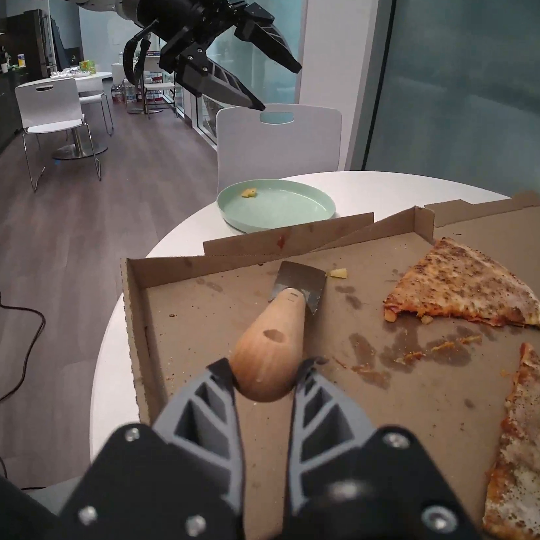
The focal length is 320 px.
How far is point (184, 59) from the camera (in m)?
0.28
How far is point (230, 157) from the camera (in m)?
1.01
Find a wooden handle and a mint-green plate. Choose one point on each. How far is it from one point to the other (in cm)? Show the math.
Wooden handle: at (265, 361), depth ≈ 10.3 cm
Mint-green plate: at (285, 202), depth ≈ 53.6 cm
Difference across the image ≈ 16.9 cm
Depth difference = 53.6 − 10.3 = 43.3 cm
Distance = √(difference across the image² + depth difference²) = √(16.9² + 43.3²) = 46.5 cm
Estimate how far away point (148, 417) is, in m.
0.18
